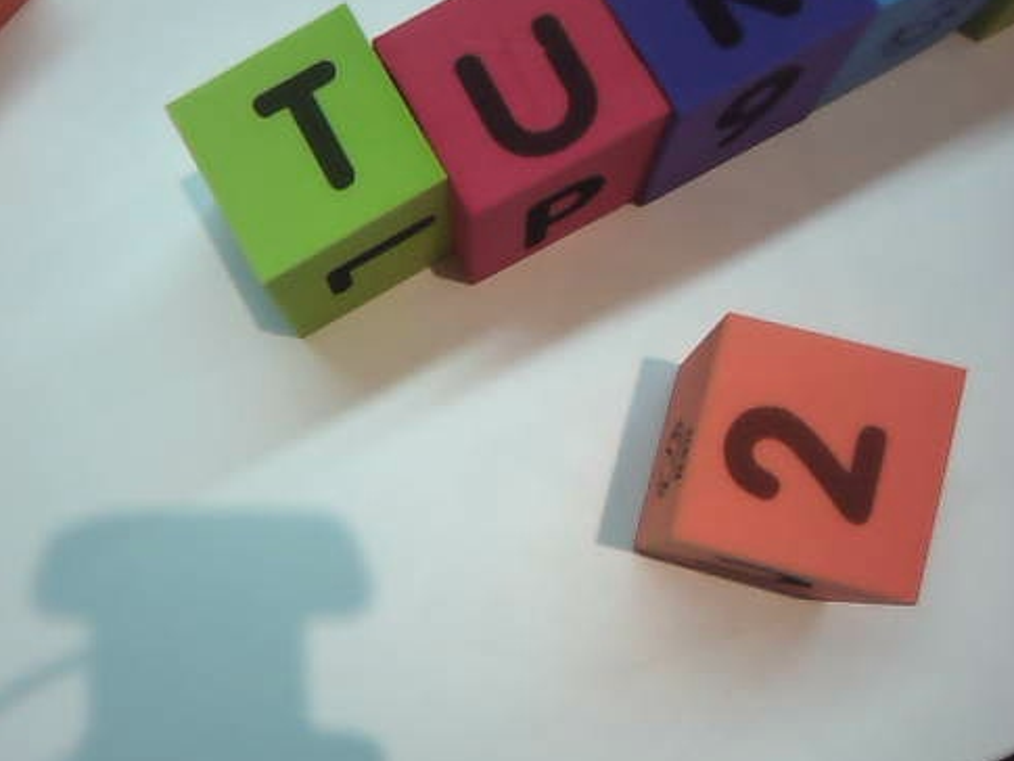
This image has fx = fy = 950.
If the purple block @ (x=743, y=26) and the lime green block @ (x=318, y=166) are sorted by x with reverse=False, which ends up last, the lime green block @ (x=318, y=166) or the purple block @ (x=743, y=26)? the purple block
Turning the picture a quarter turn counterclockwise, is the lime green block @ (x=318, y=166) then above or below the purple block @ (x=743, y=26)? below
